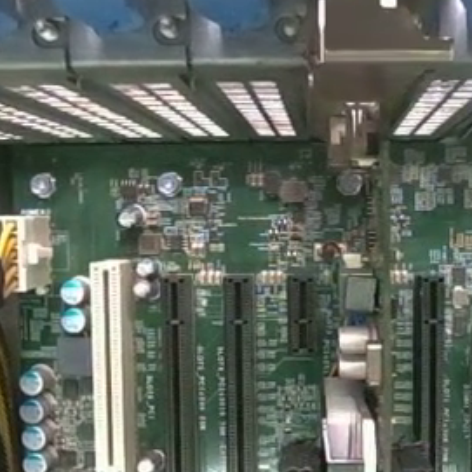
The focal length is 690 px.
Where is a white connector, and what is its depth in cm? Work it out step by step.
Position in the image: (112, 274)
Endpoints: (94, 395), (136, 395)
Apparent size = 136 - 94 = 42 px
Physical size ≈ 1.3 cm
Depth = focal length × physical size / apparent size = 690 × 1.3 / 42 = 21.4 cm
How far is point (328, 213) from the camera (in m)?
0.225
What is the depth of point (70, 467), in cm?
23.0
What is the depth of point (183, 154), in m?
0.225
